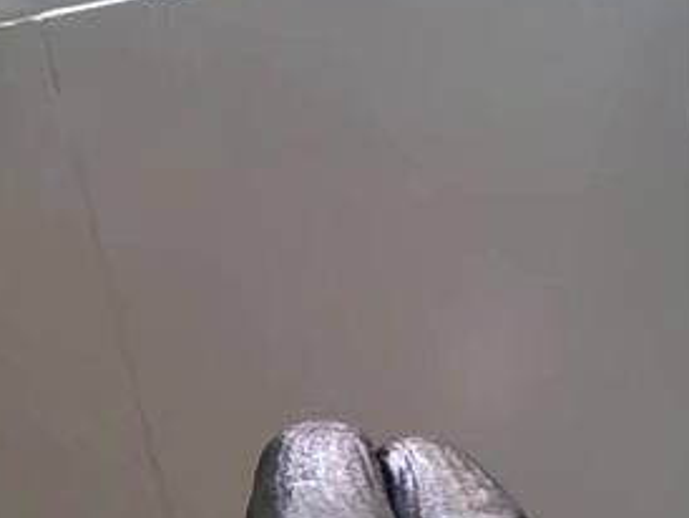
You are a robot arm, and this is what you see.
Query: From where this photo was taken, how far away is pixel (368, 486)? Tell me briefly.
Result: I'd estimate 7.8 cm.
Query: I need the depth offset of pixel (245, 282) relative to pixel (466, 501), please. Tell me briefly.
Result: by 25.4 cm
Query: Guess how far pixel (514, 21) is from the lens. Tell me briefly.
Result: That's 30.5 cm.
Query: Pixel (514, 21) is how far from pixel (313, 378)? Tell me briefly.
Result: Looks like 12.8 cm.
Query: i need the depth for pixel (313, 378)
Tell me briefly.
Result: Roughly 33.8 cm from the viewpoint.
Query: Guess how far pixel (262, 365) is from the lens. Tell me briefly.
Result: 33.7 cm, roughly.
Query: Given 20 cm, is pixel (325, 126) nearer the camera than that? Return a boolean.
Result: False
